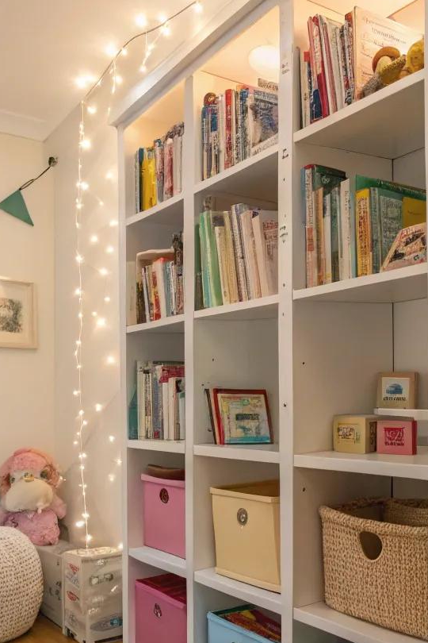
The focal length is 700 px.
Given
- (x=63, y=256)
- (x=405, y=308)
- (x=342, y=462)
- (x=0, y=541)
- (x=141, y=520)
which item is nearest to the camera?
(x=342, y=462)

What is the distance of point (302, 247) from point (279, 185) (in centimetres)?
17

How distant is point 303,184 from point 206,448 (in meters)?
0.78

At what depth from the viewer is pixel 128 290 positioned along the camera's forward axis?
96.3 inches

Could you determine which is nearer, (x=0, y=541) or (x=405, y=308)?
(x=405, y=308)

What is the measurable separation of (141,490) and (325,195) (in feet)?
4.14

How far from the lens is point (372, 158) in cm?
182

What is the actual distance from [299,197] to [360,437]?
0.58 metres

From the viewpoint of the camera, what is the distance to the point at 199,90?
215 centimetres

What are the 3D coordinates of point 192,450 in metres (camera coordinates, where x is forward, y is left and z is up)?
(2.02, 0.06, -0.37)

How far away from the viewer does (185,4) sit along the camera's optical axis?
2632 millimetres

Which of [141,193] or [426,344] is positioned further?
[141,193]

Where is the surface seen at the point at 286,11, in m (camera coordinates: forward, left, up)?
(1.74, -0.18, 0.74)

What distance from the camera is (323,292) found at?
157 cm

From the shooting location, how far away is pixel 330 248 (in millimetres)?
1605

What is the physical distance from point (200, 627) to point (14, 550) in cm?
118

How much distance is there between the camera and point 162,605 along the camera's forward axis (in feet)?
7.11

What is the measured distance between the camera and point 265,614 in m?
2.00

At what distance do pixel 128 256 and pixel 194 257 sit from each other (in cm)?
45

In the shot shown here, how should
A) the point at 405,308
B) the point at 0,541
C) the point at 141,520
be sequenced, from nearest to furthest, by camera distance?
the point at 405,308
the point at 141,520
the point at 0,541

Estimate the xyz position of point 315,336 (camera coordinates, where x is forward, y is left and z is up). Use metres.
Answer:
(1.67, -0.24, -0.04)

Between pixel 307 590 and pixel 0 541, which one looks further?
pixel 0 541

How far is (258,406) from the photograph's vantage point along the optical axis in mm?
2047
